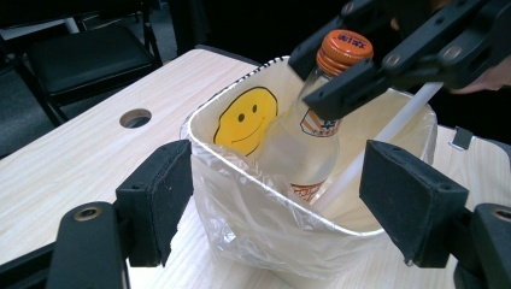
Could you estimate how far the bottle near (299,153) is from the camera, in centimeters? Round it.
19 centimeters from the camera.
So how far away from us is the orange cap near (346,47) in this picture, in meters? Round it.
Around 0.14 meters.
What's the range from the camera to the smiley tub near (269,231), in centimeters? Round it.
About 18 centimeters.
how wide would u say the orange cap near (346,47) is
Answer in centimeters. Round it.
Around 3 centimeters, I'd say.
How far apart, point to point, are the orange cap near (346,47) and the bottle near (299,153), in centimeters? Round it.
Straight line: 8 centimeters.
